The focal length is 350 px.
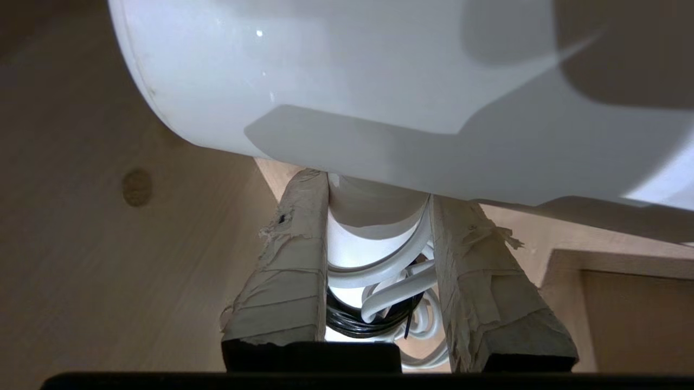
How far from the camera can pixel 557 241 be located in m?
0.177

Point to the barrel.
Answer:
(379, 80)

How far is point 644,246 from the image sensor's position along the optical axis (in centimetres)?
16.7

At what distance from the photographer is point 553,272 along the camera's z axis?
19.1 cm

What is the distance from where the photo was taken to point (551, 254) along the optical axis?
0.183 metres
